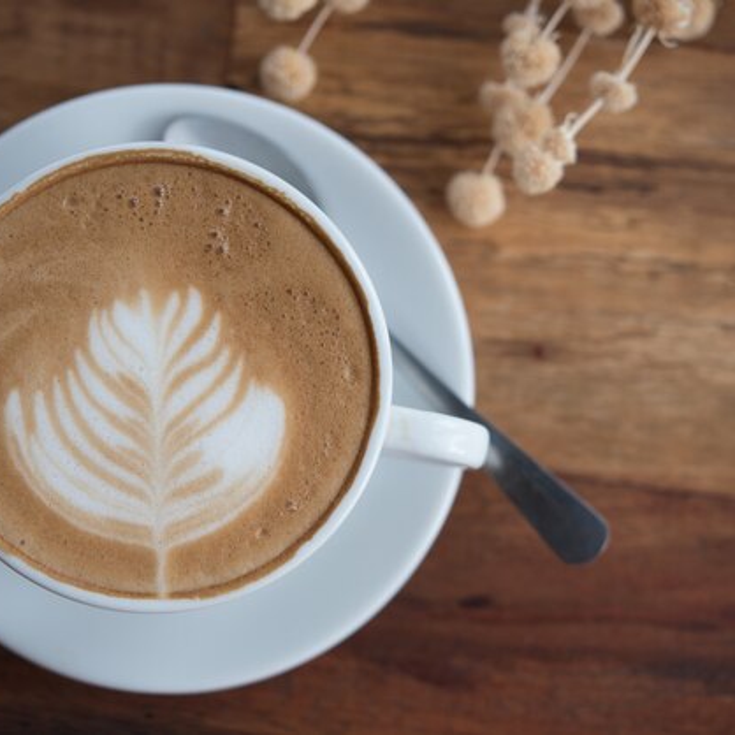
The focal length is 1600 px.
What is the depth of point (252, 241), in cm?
35.0
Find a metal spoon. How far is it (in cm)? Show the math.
Pixel: (505, 454)
Edge pixels: (206, 116), (593, 556)
Apparent size = sqrt((593 - 206)**2 + (556 - 116)**2) = 586 px
Actual size ~ 14.5 cm
Depth = focal length * actual size / apparent size = 1600 * 14.5 / 586 = 39.6 cm
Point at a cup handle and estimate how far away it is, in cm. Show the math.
Pixel: (436, 438)
Edge pixels: (387, 426), (486, 449)
Apparent size = sqrt((486 - 387)**2 + (449 - 426)**2) = 102 px
Actual size ~ 2.2 cm
Depth = focal length * actual size / apparent size = 1600 * 2.2 / 102 = 34.5 cm
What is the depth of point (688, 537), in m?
0.433
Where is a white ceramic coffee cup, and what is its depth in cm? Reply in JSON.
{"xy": [384, 428], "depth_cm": 34.5}
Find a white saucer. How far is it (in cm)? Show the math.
Pixel: (259, 612)
Edge pixels: (143, 686), (211, 90)
Apparent size = sqrt((211 - 143)**2 + (686 - 90)**2) = 600 px
Actual size ~ 14.5 cm
Depth = focal length * actual size / apparent size = 1600 * 14.5 / 600 = 38.7 cm
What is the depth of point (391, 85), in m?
0.425
